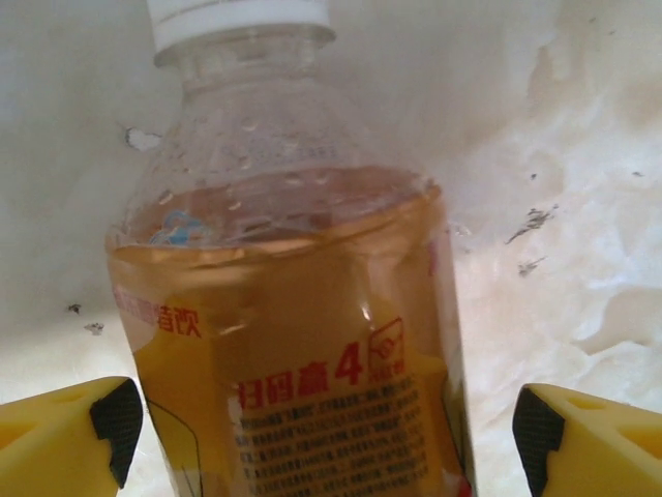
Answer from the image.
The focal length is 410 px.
1. Distance from camera: which is greater, the bottle seen at (300,342) or the spot at (17,197)? Format: JSON
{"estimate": "spot at (17,197)"}
2. Which has the lower depth value, the spot at (469,300) or the spot at (328,95)? Format: JSON
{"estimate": "spot at (328,95)"}
3. What's the spatial distance between the bottle seen at (300,342) and the spot at (469,300) in cm? Format: JSON
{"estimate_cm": 9.6}
4. If you measured straight from the spot at (208,97) to the spot at (328,95) with a ruler, what would you get in cm? Format: JSON
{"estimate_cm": 5.0}
5. Can you tell how far the spot at (208,97) is from the camera in cm? Format: JSON
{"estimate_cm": 6.6}
6. Tell me how far it is between the spot at (186,362) and the spot at (502,258). (Unit: cm) Format: JSON
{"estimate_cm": 11.0}
